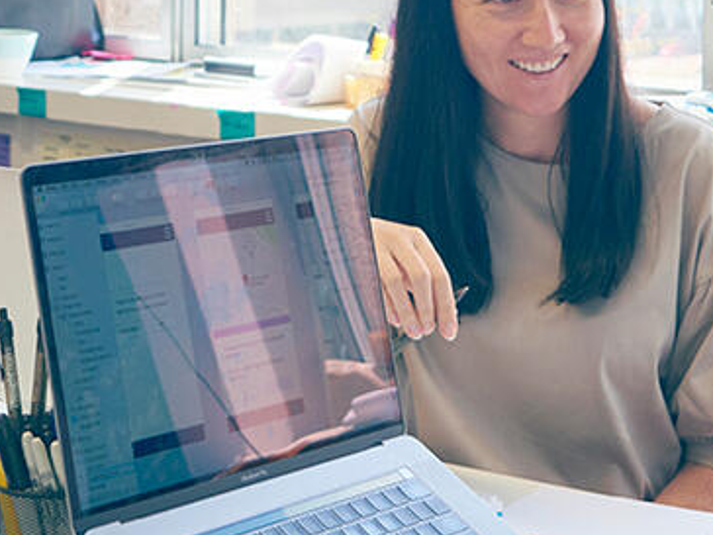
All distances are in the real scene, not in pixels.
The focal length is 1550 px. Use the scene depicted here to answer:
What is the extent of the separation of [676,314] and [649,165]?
0.18 metres

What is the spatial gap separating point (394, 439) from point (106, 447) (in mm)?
261

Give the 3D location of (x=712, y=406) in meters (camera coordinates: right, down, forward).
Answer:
(0.39, 0.15, 1.69)

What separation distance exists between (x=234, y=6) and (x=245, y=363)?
8.35 feet

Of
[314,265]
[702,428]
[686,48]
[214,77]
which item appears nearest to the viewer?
[314,265]

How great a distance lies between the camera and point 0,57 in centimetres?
351

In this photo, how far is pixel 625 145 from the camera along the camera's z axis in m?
1.78

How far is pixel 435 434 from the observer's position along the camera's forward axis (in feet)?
5.75

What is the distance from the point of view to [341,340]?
4.08 ft

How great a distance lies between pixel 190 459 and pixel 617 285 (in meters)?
0.72

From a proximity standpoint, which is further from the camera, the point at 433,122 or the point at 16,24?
the point at 16,24

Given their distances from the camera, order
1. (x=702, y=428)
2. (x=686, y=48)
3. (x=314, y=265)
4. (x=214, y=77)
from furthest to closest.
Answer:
(x=214, y=77) > (x=686, y=48) > (x=702, y=428) > (x=314, y=265)

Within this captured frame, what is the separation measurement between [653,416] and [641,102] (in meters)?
0.38

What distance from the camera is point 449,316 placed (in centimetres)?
149

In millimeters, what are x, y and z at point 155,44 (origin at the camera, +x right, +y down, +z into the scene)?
(-483, -541, 3803)

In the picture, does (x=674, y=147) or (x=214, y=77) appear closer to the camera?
(x=674, y=147)

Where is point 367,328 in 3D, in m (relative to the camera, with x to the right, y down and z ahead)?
(0.01, 0.05, 1.27)

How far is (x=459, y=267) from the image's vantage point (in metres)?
1.77

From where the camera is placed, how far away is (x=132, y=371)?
44.2 inches

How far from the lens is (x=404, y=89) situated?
1.86 m

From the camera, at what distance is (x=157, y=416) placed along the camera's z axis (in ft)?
3.72

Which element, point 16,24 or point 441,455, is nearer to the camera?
point 441,455

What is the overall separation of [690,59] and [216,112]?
3.00ft
